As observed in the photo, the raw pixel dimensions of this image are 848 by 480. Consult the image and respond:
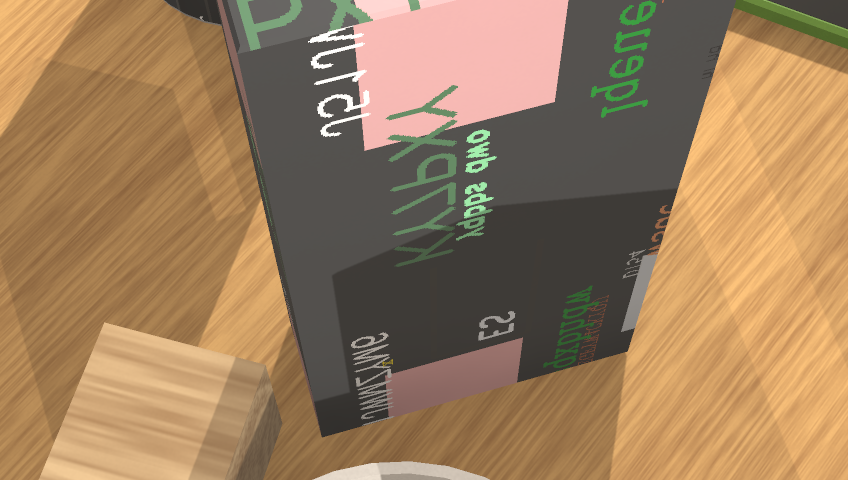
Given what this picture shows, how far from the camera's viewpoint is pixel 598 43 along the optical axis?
24.9 centimetres

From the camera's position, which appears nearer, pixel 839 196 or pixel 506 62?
pixel 506 62

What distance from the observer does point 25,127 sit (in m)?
0.428

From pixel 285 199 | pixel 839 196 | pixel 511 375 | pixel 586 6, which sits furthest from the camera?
pixel 839 196

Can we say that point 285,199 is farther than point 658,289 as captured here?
No

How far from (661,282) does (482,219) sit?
0.122 metres

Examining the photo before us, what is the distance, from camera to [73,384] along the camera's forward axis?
391 mm

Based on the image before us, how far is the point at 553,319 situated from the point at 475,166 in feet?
0.298

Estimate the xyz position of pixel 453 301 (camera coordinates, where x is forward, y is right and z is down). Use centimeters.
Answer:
(32.8, 0.7, 1.4)

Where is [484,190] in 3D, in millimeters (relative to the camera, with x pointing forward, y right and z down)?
(285, 12, -10)

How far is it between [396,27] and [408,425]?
7.02 inches

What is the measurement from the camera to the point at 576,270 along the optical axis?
333 mm

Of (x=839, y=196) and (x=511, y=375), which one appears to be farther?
(x=839, y=196)

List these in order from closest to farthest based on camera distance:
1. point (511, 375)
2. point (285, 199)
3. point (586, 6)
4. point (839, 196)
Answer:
point (586, 6) → point (285, 199) → point (511, 375) → point (839, 196)

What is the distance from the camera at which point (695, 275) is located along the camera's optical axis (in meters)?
0.404

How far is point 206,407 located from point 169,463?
0.016m

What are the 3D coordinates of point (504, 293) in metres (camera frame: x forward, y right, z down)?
(0.333, 0.019, 0.013)

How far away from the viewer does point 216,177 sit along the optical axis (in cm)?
42.0

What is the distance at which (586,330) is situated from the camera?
1.212ft

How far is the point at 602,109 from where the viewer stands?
0.885ft

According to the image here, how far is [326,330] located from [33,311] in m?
0.118

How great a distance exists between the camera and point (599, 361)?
0.392m

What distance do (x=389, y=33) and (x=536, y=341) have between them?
15.4cm
